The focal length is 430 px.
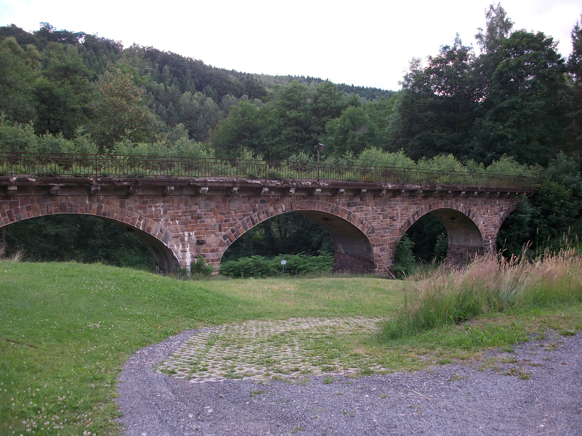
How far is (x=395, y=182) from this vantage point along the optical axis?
1998 cm

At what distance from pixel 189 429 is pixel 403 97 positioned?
36.9m

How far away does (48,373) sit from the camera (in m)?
4.79

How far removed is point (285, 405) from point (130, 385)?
1.87 meters

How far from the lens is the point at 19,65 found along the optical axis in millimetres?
30594

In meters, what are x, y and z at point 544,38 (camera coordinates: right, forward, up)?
(18.77, 31.91, 13.29)

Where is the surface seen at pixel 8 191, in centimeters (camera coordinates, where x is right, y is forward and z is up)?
(-720, 1098, 67)

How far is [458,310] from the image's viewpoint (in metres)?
6.56

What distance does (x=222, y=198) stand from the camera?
1480 cm

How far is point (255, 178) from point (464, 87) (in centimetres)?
2794

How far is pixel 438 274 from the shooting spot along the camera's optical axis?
757 centimetres

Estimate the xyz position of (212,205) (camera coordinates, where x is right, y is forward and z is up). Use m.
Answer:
(-2.64, 14.63, 0.41)

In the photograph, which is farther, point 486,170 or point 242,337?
point 486,170

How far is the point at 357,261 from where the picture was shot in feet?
66.2

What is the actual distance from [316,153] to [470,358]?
110 ft

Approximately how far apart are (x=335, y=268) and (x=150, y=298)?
13.4m

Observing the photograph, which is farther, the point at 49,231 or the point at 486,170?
the point at 486,170

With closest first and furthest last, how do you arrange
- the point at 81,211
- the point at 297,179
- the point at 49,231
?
the point at 81,211 → the point at 297,179 → the point at 49,231

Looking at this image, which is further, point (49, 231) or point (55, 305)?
point (49, 231)

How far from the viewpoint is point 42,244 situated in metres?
24.8

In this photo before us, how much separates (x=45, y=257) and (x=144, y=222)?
47.7 feet

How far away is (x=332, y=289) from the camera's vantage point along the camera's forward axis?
544 inches

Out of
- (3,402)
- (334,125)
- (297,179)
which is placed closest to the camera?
(3,402)
